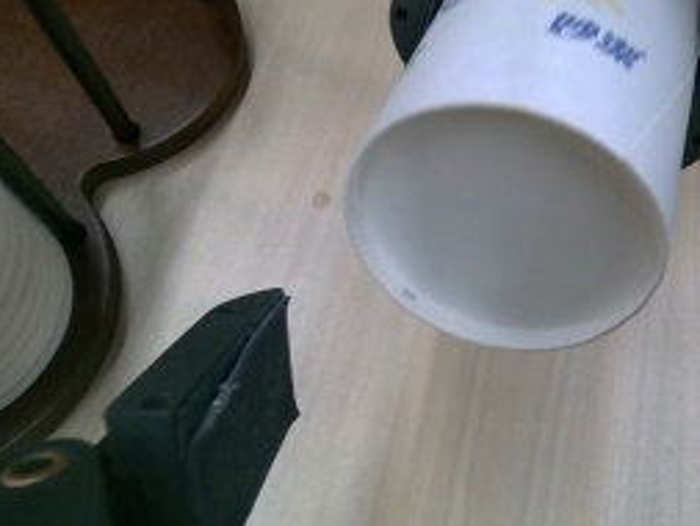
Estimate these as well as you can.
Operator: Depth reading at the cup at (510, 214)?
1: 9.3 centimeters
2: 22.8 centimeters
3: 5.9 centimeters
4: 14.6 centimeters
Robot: 1
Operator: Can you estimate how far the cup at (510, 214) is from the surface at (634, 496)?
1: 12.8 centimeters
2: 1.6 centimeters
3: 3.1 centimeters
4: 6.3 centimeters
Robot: 1
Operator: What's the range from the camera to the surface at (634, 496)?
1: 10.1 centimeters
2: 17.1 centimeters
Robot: 2
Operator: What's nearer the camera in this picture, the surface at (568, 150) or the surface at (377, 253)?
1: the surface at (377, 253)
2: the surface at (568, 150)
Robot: 2
